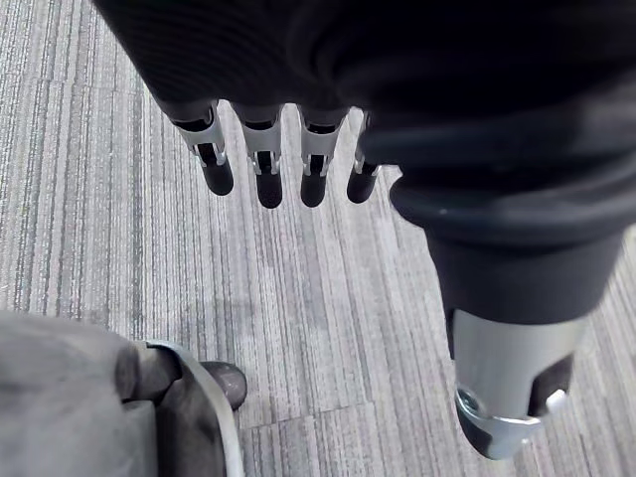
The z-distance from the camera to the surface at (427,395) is 19in.
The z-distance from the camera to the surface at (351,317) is 18in.
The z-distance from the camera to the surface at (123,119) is 16in.
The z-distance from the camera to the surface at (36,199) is 14in.
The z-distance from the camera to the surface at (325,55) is 2in.
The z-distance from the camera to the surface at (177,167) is 17in.
